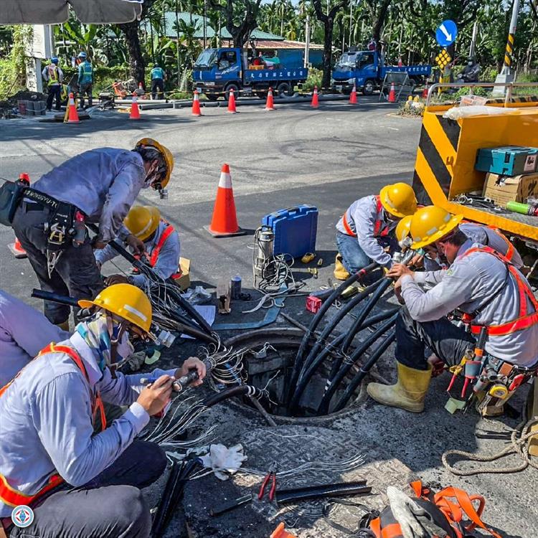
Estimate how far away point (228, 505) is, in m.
2.906
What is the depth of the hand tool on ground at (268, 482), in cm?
299.4
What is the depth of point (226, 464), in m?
3.230
